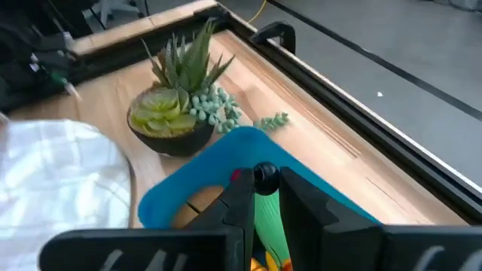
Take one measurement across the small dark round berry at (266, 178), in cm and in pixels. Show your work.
Physical size ≈ 1.5 cm
Opposite edges: (266, 162), (266, 195)
Size in pixels = 195 − 162 = 33 px
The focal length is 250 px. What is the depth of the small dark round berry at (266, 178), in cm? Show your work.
Depth = focal length × physical size ÷ size in pixels = 250 × 1.5 ÷ 33 = 11.4 cm
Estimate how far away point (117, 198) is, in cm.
26.3
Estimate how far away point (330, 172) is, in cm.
27.3
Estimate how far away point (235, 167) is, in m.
0.260
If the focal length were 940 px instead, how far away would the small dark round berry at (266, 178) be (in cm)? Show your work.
Depth = focal length × physical size ÷ size in pixels = 940 × 1.5 ÷ 33 = 42.7 cm
